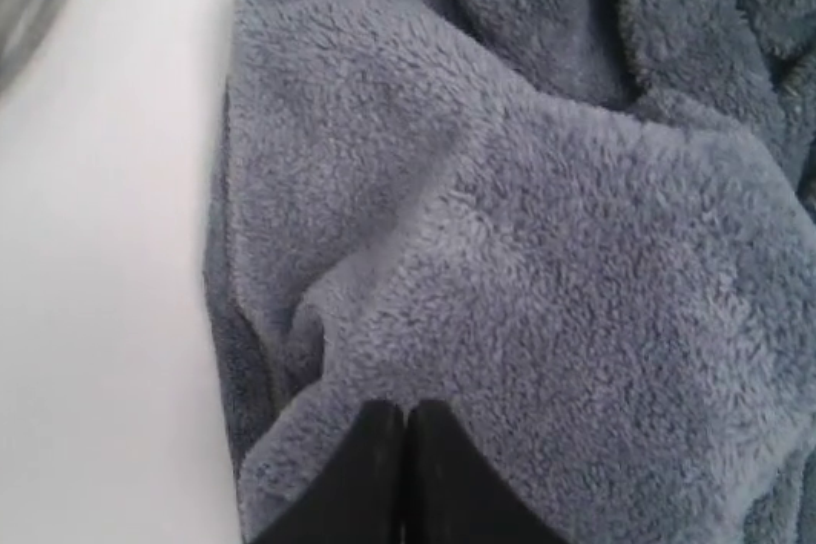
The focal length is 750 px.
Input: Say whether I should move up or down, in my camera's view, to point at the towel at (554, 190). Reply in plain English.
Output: Up in the wrist-cam view.
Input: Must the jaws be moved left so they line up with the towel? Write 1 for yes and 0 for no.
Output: 0
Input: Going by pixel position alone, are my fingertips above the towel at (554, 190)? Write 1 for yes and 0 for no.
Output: 0.
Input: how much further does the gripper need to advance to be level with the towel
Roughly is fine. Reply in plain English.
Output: That'd be 6 cm.
